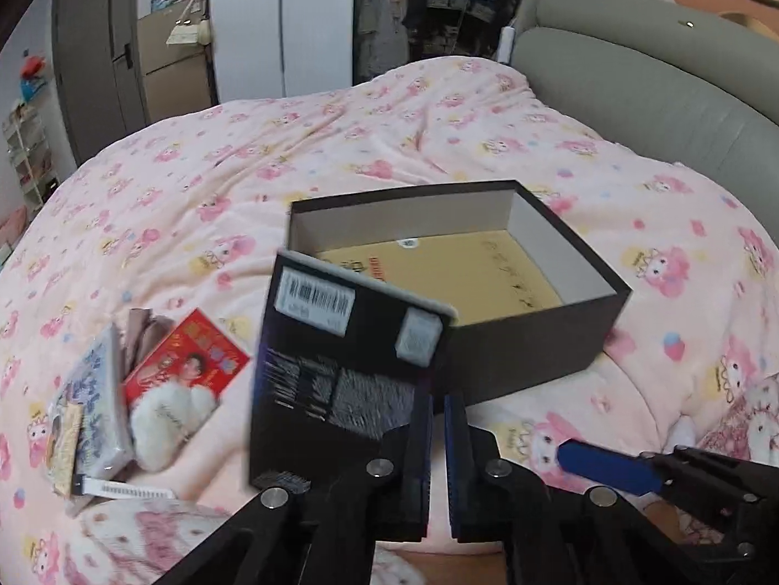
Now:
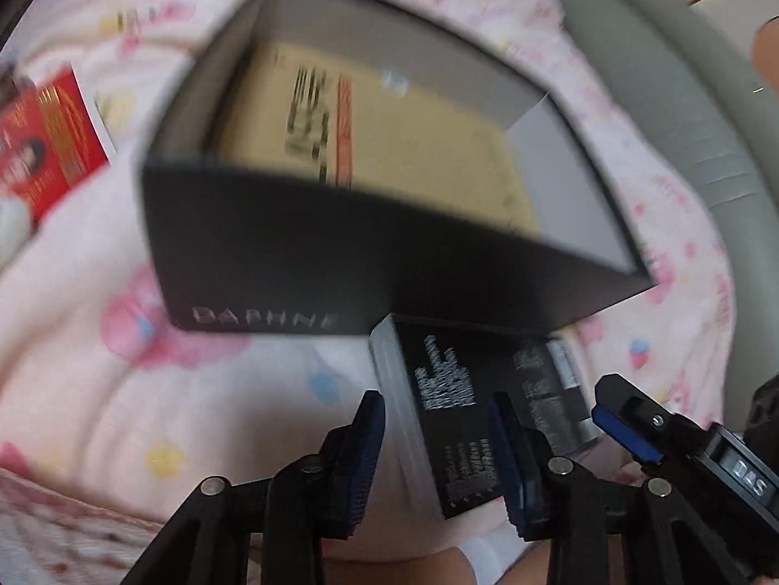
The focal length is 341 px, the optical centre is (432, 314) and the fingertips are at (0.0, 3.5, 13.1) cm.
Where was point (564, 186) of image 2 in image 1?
[555, 251]
